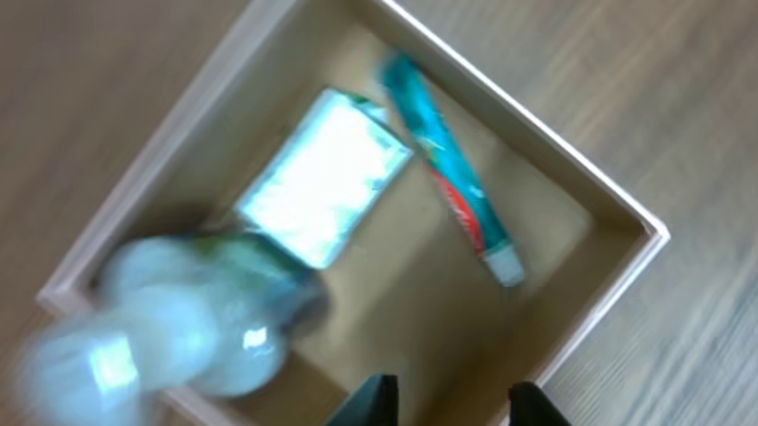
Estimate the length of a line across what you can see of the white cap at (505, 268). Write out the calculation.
Real span ≈ 2.4 cm
Edge pixels: (497, 248), (513, 285)
Apparent span = √((513 - 497)² + (285 - 248)²) = 40 px
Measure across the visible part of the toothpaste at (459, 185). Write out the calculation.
Real span ≈ 14.7 cm
Edge pixels: (391, 61), (513, 283)
Apparent span = √((513 - 391)² + (283 - 61)²) = 253 px
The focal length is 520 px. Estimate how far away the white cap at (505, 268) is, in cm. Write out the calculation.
Depth = focal length · real span / apparent span = 520 · 2.4 / 40 = 31.2 cm
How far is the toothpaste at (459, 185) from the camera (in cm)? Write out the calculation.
Depth = focal length · real span / apparent span = 520 · 14.7 / 253 = 30.2 cm
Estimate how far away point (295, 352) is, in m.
0.32
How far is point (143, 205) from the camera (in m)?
0.22
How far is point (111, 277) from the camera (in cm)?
21.9
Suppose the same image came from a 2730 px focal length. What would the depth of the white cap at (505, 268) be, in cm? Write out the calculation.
Depth = focal length · real span / apparent span = 2730 · 2.4 / 40 = 163.8 cm
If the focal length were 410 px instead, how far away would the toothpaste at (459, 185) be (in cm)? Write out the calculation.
Depth = focal length · real span / apparent span = 410 · 14.7 / 253 = 23.8 cm
